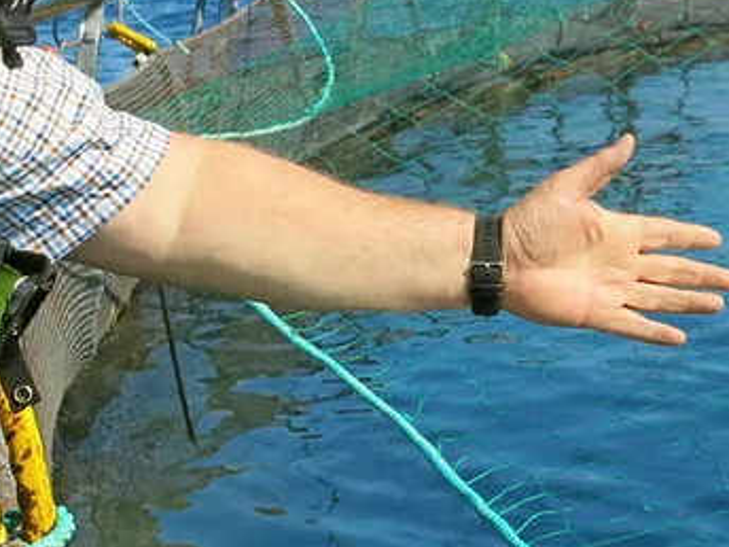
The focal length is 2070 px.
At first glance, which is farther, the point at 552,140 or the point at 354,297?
the point at 552,140

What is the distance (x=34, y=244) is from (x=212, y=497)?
3.81 meters

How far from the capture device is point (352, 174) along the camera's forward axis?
10.2 meters

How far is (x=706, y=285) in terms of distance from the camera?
2872 mm

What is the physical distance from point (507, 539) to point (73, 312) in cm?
144

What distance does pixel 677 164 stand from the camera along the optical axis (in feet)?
35.5

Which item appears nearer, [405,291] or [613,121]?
[405,291]

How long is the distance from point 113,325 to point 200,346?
41 cm

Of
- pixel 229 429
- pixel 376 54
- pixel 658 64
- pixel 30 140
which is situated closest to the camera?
pixel 30 140

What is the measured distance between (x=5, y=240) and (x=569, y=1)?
1026 cm

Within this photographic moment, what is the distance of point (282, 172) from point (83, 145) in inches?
13.2

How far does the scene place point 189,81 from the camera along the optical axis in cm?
700

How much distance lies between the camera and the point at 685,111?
485 inches

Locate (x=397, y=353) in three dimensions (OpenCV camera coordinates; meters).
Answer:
(0.12, 0.30, 7.71)

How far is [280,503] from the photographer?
6301 millimetres

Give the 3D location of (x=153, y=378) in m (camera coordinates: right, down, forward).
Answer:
(-0.74, 0.37, 7.26)

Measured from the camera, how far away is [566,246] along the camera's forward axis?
2.81 metres

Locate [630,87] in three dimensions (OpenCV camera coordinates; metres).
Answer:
(1.65, -1.15, 13.02)

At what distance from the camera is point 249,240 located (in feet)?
8.98

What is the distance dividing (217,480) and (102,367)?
92cm

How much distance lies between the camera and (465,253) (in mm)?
2836

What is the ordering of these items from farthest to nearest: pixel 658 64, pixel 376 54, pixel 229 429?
pixel 658 64
pixel 376 54
pixel 229 429

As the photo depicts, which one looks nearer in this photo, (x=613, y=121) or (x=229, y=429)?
(x=229, y=429)
